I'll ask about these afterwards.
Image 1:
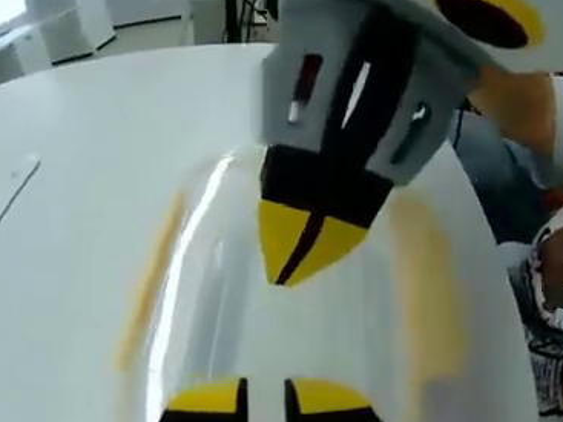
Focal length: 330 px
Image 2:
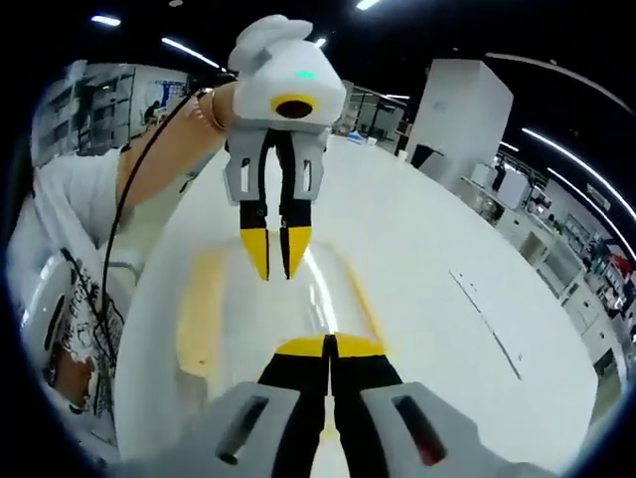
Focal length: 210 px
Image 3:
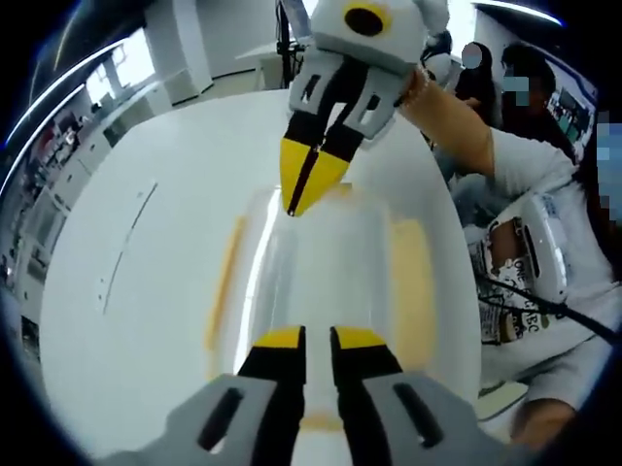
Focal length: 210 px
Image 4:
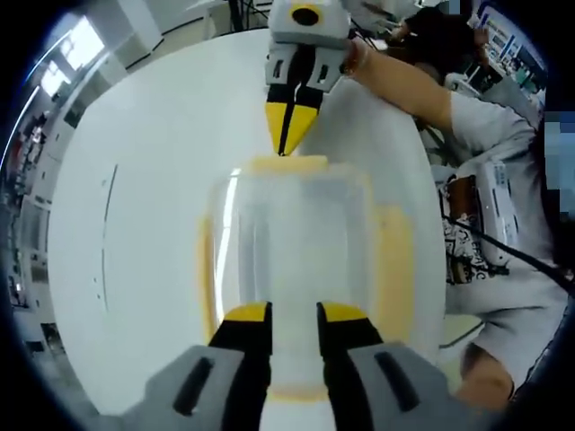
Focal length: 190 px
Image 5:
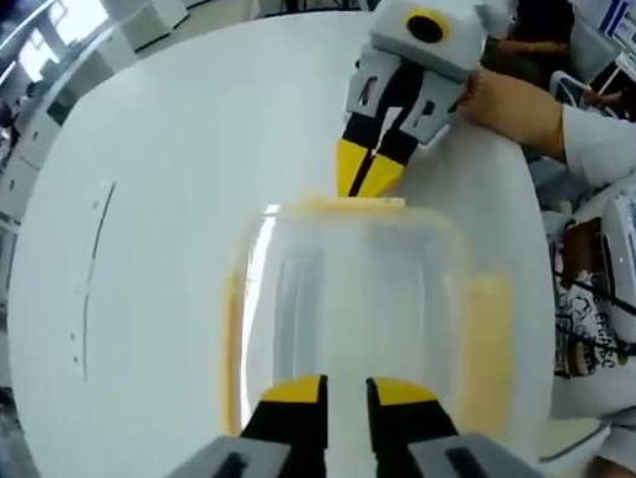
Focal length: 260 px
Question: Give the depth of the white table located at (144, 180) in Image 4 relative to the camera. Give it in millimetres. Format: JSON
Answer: {"value_mm": 240}

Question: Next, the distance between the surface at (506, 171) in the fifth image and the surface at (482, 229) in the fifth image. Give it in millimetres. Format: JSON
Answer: {"value_mm": 92}

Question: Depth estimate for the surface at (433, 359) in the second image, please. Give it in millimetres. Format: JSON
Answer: {"value_mm": 225}

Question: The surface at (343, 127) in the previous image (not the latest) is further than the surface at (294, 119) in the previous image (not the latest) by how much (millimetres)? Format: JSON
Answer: {"value_mm": 97}

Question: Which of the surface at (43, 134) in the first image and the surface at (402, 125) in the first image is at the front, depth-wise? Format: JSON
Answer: {"value": "surface at (402, 125) in the first image"}

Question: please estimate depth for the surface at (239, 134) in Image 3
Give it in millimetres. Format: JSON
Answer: {"value_mm": 399}

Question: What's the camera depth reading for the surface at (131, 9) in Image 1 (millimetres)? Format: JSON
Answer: {"value_mm": 3718}

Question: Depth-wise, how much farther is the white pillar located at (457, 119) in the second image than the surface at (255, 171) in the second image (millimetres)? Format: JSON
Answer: {"value_mm": 1939}

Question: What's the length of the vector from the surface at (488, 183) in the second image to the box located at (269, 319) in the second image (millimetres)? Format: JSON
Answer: {"value_mm": 2820}

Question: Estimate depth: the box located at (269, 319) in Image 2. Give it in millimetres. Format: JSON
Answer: {"value_mm": 232}

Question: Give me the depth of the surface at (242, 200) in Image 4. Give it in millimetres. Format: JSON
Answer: {"value_mm": 225}

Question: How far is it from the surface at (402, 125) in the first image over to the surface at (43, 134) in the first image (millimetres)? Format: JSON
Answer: {"value_mm": 547}

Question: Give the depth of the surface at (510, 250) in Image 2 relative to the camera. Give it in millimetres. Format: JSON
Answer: {"value_mm": 629}

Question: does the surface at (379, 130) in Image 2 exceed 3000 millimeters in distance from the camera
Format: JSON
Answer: {"value": true}

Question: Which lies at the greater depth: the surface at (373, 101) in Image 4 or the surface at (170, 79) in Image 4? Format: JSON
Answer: {"value": "surface at (170, 79) in Image 4"}

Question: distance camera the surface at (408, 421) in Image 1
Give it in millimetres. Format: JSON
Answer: {"value_mm": 169}

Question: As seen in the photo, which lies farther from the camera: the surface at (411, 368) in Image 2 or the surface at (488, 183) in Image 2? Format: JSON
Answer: {"value": "surface at (488, 183) in Image 2"}

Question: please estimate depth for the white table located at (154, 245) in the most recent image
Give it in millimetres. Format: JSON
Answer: {"value_mm": 253}

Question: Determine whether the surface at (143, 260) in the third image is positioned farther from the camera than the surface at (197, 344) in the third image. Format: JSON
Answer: {"value": true}

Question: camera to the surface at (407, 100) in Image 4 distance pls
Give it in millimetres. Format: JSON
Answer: {"value_mm": 229}

